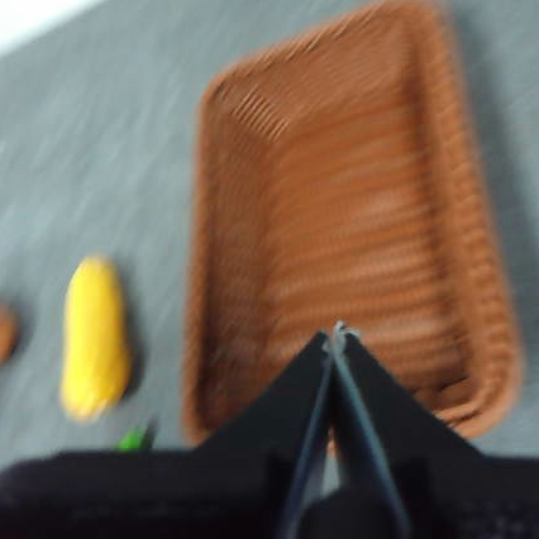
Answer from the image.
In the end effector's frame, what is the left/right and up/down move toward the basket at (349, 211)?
Right by 0.3 inches; down by 2.2 inches.
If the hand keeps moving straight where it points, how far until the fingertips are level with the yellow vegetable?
10.3 inches.
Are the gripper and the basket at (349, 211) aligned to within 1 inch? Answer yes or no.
No.
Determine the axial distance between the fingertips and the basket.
10.2 inches.
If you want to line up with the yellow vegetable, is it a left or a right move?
Left.
